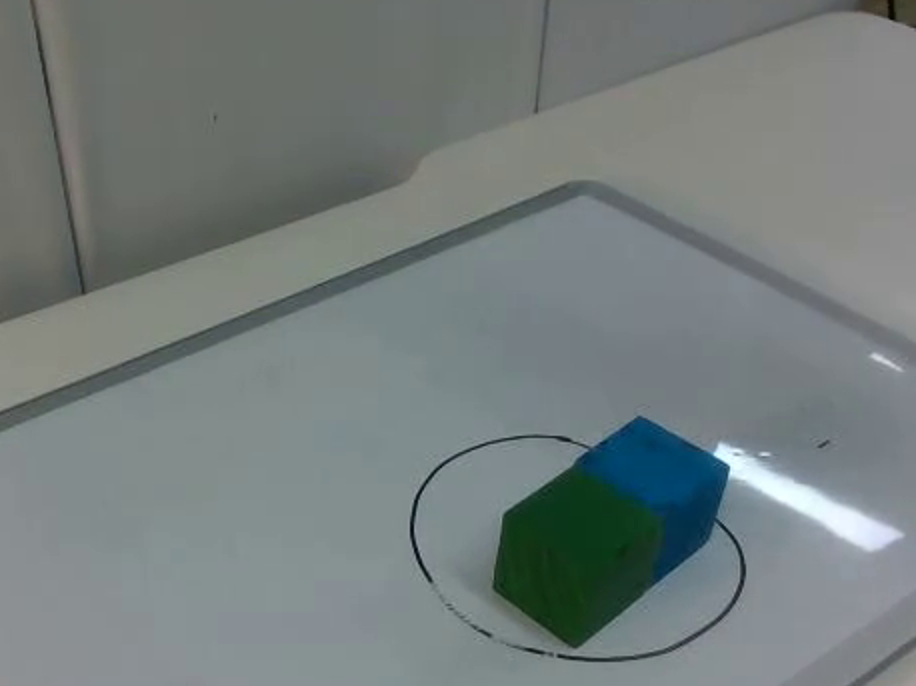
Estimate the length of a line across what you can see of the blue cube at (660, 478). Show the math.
True span: about 6.1 cm
Opposite edges: (624, 427), (703, 540)
Span in pixels = sqrt((703 - 624)^2 + (540 - 427)^2) = 138 px
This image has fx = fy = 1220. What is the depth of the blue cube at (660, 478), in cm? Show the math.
Depth = focal length * true span / span in pixels = 1220 * 6.1 / 138 = 53.9 cm
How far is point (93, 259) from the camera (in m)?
0.798
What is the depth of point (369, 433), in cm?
64.3
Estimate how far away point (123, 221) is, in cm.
79.5
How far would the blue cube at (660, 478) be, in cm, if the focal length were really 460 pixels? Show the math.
Depth = focal length * true span / span in pixels = 460 * 6.1 / 138 = 20.3 cm
